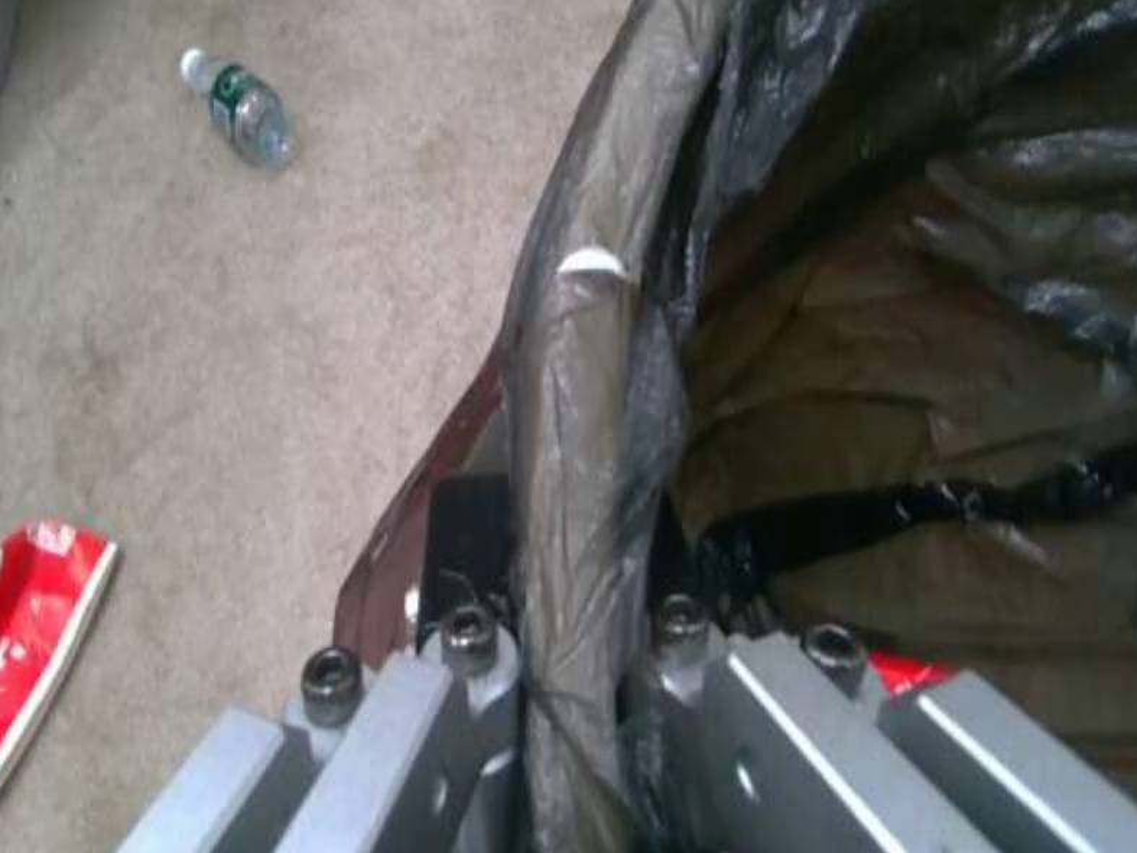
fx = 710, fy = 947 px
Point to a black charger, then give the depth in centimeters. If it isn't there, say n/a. n/a
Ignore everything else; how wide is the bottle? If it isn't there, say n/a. ~6.5 centimeters
